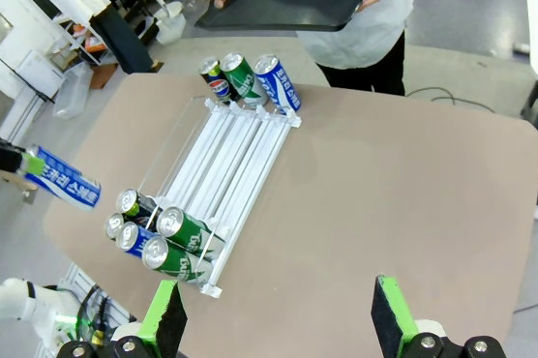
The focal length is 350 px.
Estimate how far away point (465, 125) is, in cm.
56.5
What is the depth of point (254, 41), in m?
2.36
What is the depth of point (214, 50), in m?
2.49
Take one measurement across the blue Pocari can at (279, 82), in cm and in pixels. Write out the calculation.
True size ≈ 4.9 cm
Edges: (266, 90), (288, 78)
Size in pixels = √((288 − 266)² + (90 − 78)²) = 25 px
